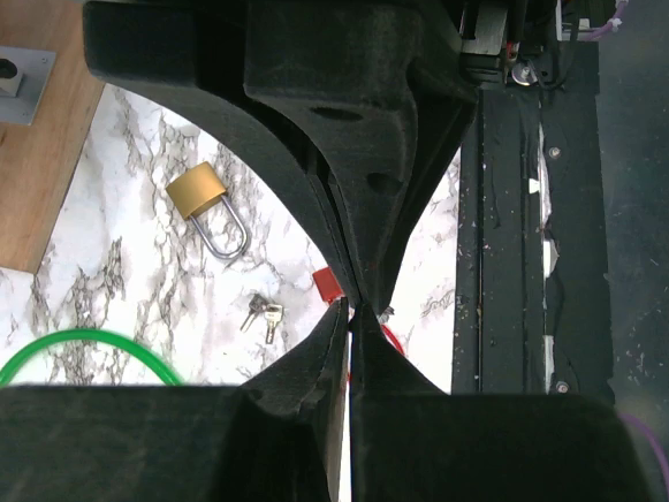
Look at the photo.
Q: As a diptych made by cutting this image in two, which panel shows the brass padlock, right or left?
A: left
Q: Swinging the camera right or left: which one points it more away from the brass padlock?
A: right
